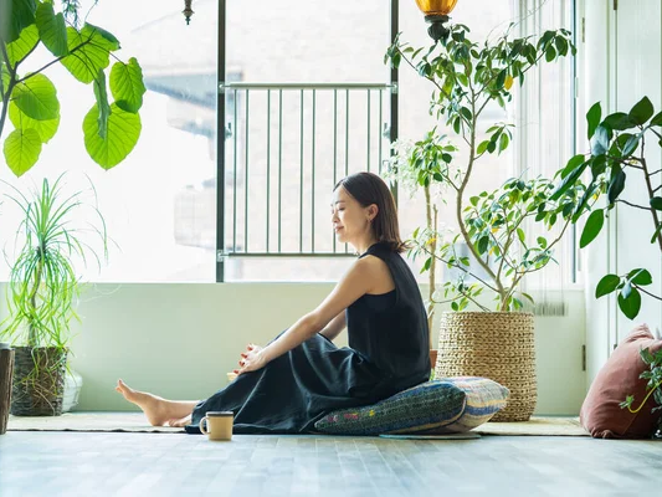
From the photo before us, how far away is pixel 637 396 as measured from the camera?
123 inches

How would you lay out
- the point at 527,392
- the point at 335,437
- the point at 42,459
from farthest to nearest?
the point at 527,392 → the point at 335,437 → the point at 42,459

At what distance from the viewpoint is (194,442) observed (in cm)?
276

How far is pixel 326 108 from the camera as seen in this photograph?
4.80m

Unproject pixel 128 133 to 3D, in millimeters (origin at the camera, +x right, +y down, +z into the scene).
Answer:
(-630, -357, 2806)

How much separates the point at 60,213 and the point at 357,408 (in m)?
1.90

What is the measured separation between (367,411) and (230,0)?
2627 mm

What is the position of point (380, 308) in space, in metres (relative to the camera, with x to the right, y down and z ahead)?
(0.18, 0.21, 3.21)

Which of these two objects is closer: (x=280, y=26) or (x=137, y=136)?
(x=137, y=136)

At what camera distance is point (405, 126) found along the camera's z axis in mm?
4764

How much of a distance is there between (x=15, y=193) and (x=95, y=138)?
1.74m

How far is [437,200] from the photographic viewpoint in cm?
471

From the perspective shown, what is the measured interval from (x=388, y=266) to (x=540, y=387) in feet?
5.37

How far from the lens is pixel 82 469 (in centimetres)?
219

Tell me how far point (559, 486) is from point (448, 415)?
106cm

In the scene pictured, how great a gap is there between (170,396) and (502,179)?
204 centimetres

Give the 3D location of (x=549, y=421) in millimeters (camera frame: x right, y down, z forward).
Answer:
(943, 747, 3882)

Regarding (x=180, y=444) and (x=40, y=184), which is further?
(x=40, y=184)

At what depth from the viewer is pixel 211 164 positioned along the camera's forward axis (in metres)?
4.77

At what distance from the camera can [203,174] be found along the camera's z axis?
15.6 feet

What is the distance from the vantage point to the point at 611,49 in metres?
4.13

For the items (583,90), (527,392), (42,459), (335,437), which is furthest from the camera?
(583,90)

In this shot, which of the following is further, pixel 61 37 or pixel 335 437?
pixel 335 437
